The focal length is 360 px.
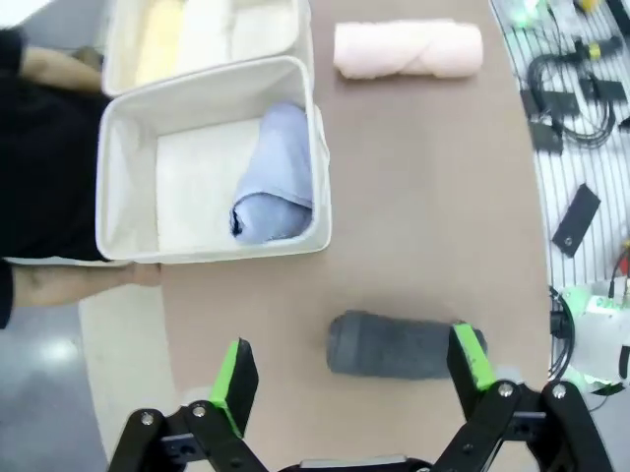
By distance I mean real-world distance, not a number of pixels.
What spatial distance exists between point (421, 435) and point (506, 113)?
1.669ft

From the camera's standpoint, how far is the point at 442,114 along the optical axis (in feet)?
1.602

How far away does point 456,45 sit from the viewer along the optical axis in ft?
1.377

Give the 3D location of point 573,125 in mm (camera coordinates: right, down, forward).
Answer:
(553, -244, 585)

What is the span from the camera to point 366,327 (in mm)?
428

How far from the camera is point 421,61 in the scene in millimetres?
443

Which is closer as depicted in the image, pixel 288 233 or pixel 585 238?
pixel 288 233

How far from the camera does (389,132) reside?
0.497 metres

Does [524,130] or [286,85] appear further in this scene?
[524,130]

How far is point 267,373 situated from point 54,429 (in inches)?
79.78

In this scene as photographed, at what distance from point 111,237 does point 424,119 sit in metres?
0.467

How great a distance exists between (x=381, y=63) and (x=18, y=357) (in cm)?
244.4

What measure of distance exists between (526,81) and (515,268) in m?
0.436

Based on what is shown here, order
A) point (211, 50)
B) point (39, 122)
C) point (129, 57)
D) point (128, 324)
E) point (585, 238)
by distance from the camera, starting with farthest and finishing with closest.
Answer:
point (128, 324), point (585, 238), point (211, 50), point (129, 57), point (39, 122)

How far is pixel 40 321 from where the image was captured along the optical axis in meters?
1.564

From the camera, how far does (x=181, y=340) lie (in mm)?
517

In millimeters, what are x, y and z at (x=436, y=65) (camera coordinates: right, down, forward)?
(177, -250, 447)

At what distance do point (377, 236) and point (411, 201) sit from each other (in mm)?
71

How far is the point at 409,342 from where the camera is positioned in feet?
1.346

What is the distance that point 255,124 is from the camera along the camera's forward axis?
0.518 metres

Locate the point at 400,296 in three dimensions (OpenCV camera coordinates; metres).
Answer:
(0.122, 0.078, 0.482)

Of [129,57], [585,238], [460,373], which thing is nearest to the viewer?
[460,373]

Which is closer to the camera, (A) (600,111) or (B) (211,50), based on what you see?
(B) (211,50)
